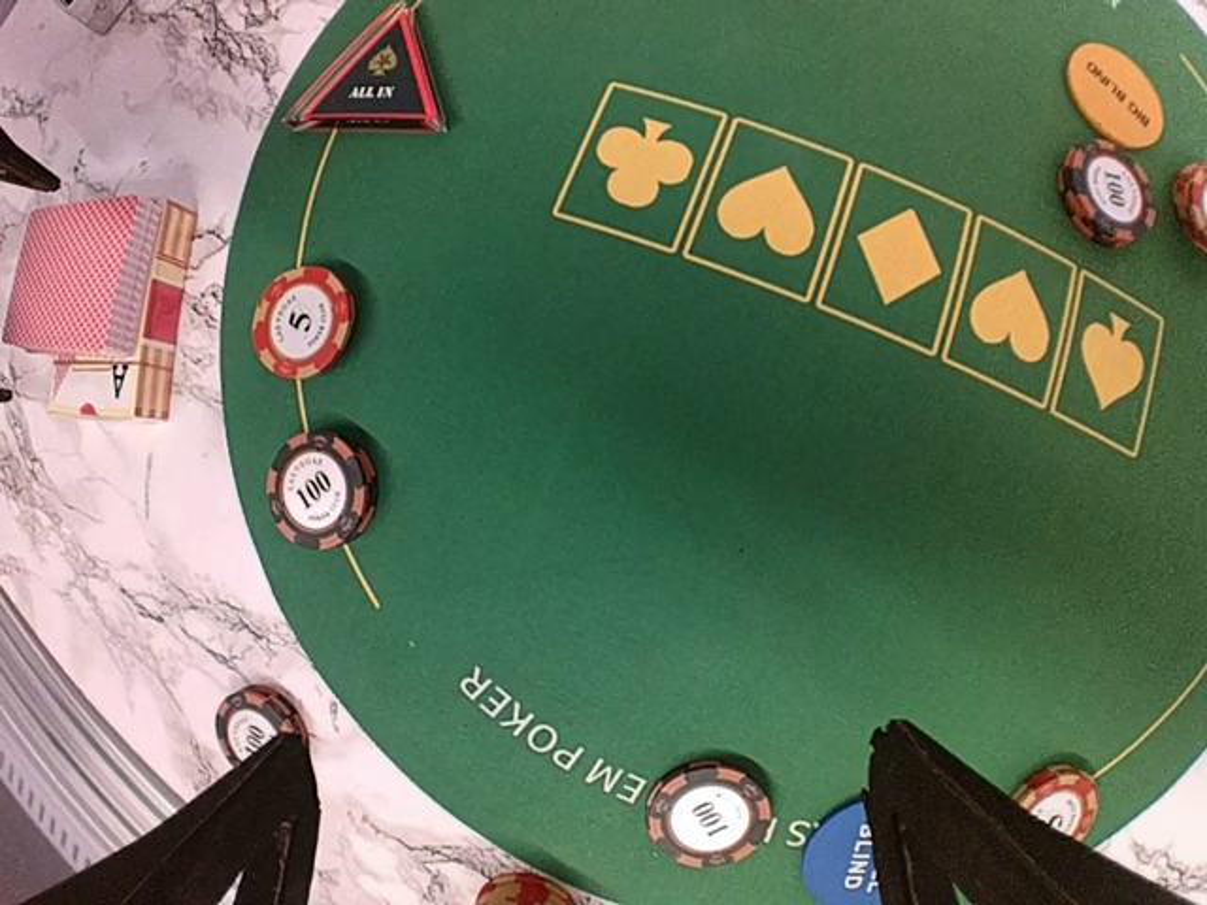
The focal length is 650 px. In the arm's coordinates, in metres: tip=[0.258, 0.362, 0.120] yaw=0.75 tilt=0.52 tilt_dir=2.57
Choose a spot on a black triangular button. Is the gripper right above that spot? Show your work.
Black triangular button: at (380, 85)
Going straight down, the gripper lands at: (640, 631)
Offset right in the picture ≈ -0.093 m
Offset up in the picture ≈ 0.197 m
Picture right, in the arm's axes = (cos(yaw), sin(yaw)) = (cos(0.75), sin(0.75)) = (0.732, 0.682)
Picture up, in the arm's axes = (-sin(yaw), cos(yaw)) = (-0.682, 0.732)
Move = offset right × picture right + offset up × picture up = -0.093 × (0.732, 0.682) + 0.197 × (-0.682, 0.732) = (-0.202, 0.081) m
New position = tip + move = (0.258, 0.362) + (-0.202, 0.081) = (0.056, 0.443) m
Distance to move = √((-0.202)² + 0.081²) = 0.218 m
Lined up (within 0.02 m)? 0.218 ≥ 0.02, so no
